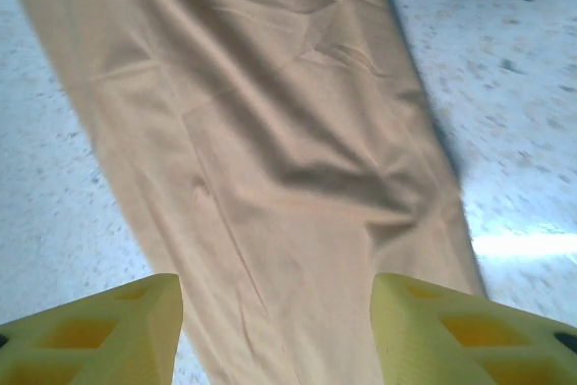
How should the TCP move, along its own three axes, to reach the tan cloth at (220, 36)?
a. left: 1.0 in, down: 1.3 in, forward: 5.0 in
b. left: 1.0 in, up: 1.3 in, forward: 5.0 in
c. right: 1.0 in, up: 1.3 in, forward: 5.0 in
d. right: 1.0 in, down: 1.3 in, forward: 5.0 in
b
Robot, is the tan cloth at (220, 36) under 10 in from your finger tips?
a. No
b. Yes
b
